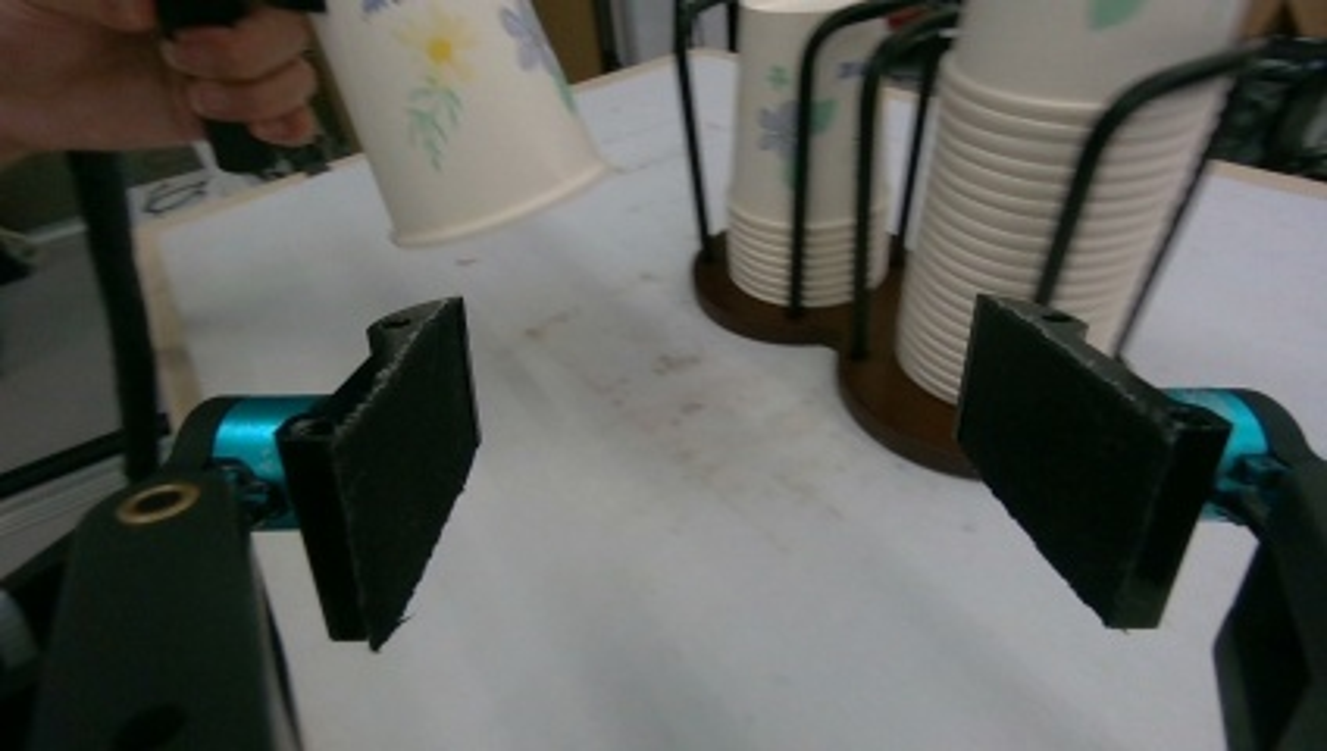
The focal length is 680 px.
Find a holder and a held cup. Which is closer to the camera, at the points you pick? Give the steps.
Holder: pixel (874, 389), depth ~ 25.6 cm
Held cup: pixel (455, 107), depth ~ 17.4 cm
Compare the depths: 17.4 < 25.6
Closer to the camera: held cup
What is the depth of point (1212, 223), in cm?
34.2
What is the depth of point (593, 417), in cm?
27.6
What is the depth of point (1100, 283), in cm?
20.4
